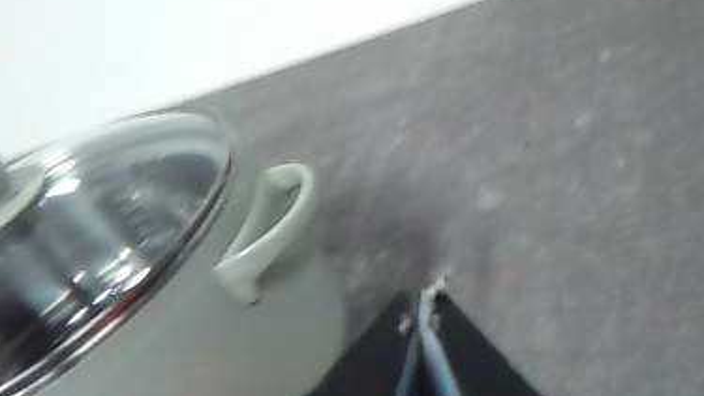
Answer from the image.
am i left of the pot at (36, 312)
Options: Yes | No
No
Distance between end-effector fingertips and the lid?
Options: 1483 millimeters | 3039 millimeters | 353 millimeters | 723 millimeters
353 millimeters
How much reach is still needed along the approach axis to get level with the pot?
Options: 262 millimeters | 386 millimeters
262 millimeters
